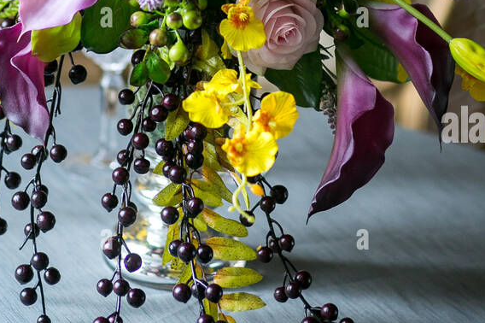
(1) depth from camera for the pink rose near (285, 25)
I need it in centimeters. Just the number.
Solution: 124.9
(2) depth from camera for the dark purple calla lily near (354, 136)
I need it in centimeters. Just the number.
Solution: 125.9
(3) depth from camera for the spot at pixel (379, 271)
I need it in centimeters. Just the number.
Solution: 145.0
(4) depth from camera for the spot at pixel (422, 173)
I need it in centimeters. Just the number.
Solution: 166.1
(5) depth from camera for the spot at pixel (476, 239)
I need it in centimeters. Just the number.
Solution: 151.9
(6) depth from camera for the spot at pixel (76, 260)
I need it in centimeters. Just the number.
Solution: 142.8
